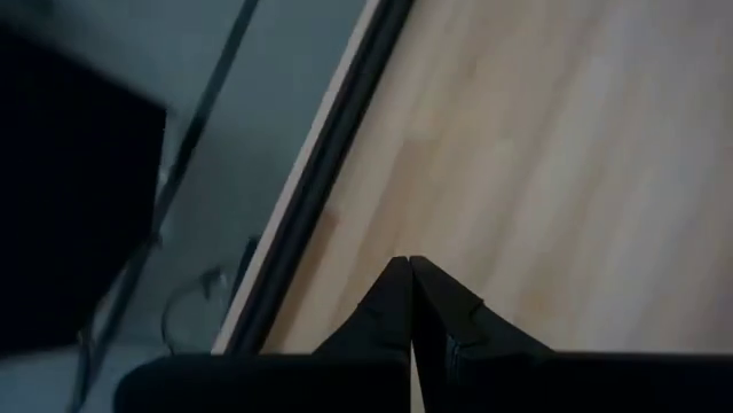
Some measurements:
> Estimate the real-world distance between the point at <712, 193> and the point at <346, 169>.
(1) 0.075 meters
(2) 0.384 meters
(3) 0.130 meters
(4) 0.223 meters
4
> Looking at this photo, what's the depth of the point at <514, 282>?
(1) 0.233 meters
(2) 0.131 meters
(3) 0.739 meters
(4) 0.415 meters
1
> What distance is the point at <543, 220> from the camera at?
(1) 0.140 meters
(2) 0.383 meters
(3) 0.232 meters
3
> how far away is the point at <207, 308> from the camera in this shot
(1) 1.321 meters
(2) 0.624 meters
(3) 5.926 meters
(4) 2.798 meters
1
